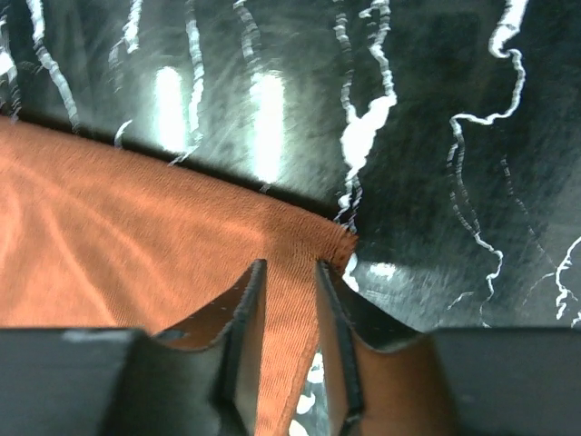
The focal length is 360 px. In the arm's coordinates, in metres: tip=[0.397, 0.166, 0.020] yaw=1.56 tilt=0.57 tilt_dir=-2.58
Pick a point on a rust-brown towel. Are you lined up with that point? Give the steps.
Rust-brown towel: pixel (115, 238)
Where the gripper would land: (295, 260)
Offset right in the picture ≈ -0.097 m
Offset up in the picture ≈ -0.003 m
Picture right, in the arm's axes = (cos(yaw), sin(yaw)) = (cos(1.56), sin(1.56)) = (0.011, 1.000)
Picture up, in the arm's axes = (-sin(yaw), cos(yaw)) = (-1.000, 0.011)
Move = offset right × picture right + offset up × picture up = -0.097 × (0.011, 1.000) + (-0.003) × (-1.000, 0.011) = (0.002, -0.097) m
New position = tip + move = (0.397, 0.166) + (0.002, -0.097) = (0.399, 0.069) m
Length of the move = √(0.002² + (-0.097)²) = 0.097 m
Lined up (within 0.02 m)? 0.097 ≥ 0.02, so no
